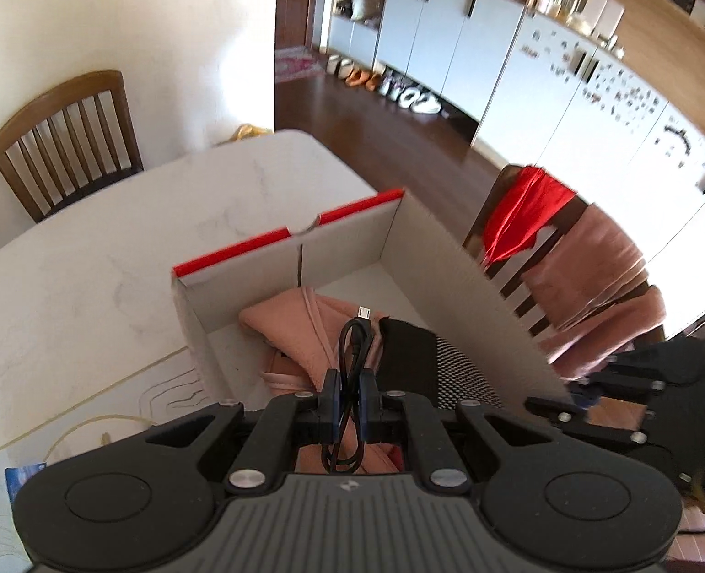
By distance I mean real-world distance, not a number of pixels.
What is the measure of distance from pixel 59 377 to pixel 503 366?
0.436 m

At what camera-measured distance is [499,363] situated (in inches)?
10.32

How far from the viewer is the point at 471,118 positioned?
76.65 inches

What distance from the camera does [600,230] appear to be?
17.91 inches

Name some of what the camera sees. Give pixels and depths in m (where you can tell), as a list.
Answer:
- folded black USB cable [352,338]
- pink cloth [297,321]: 0.268 m

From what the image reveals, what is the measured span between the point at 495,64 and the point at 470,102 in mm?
324

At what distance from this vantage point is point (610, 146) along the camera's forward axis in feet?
3.904

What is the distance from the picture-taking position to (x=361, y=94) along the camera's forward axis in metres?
2.135

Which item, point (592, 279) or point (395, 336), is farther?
point (592, 279)

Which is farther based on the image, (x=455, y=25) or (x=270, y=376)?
(x=455, y=25)

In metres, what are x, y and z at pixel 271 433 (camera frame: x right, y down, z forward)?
(-0.019, 0.035, 0.075)

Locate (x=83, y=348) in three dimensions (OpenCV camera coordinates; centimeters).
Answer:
(-28.5, 6.4, 27.5)

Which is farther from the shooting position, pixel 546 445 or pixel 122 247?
pixel 122 247

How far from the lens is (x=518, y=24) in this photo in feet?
3.977

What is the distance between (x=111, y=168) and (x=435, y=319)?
3.605 ft

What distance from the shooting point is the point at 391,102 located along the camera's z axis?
2132 mm

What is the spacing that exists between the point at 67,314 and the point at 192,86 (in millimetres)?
972

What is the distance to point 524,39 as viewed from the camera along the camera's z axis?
1.243 meters
